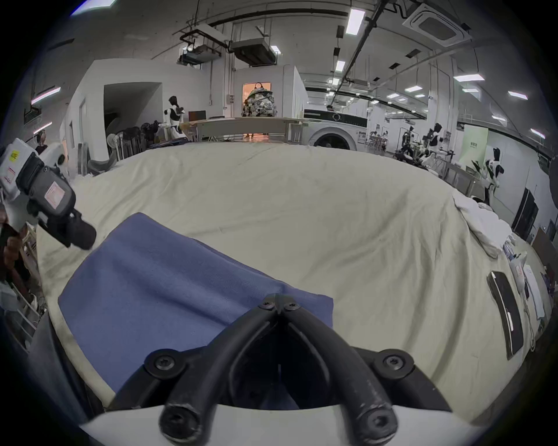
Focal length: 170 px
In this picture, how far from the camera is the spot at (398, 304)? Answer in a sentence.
The camera is 12.1 cm from the spot at (398, 304).
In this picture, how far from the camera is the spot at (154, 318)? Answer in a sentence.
The camera is 10.5 cm from the spot at (154, 318).
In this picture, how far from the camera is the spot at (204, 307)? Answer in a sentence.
The camera is 12.1 cm from the spot at (204, 307).
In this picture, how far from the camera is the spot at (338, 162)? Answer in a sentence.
The camera is 50.9 cm from the spot at (338, 162).
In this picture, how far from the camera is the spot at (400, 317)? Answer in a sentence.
The camera is 11.0 cm from the spot at (400, 317).
